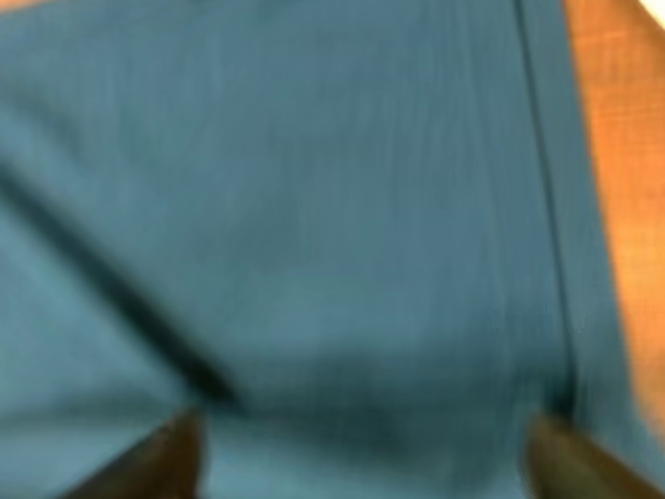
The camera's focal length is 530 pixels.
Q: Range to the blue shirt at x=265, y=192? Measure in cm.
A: 23.1 centimeters.
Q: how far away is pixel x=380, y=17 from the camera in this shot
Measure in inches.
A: 8.5 inches.
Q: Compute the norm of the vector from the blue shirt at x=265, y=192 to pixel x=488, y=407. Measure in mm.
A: 125 millimeters.
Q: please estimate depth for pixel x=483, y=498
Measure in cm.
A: 18.8 centimeters.
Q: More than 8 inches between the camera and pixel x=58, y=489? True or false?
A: True.
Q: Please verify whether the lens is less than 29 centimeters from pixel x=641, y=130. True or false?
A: True.
